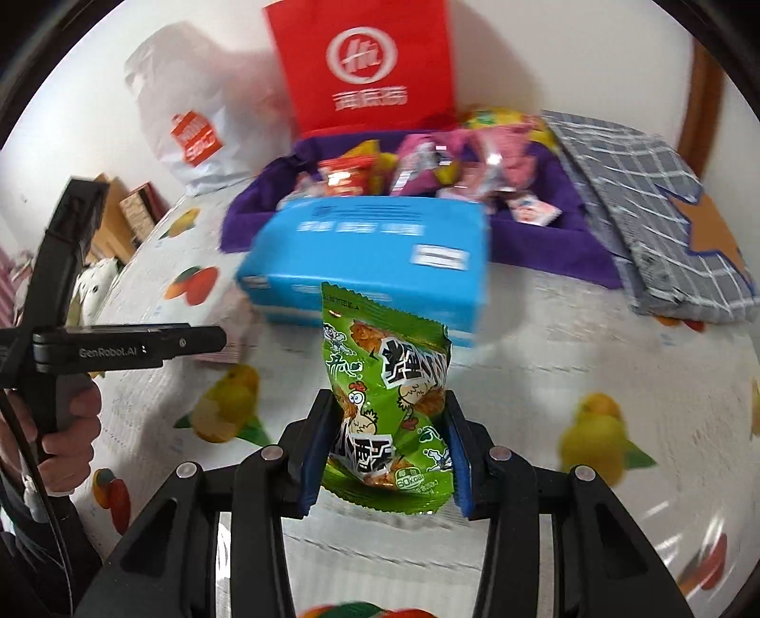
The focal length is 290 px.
Suppose the blue tissue pack and the green snack packet at (386, 359) traded spots. Would the blue tissue pack then be nearer the camera than the green snack packet at (386, 359)?
Yes
Relative to the blue tissue pack, does the green snack packet at (386, 359) belong to the background or the foreground of the shot?
The foreground
If the robot collected items in top-down order as shown in the photo, which of the green snack packet at (386, 359) or the blue tissue pack would be collected earlier?
The blue tissue pack
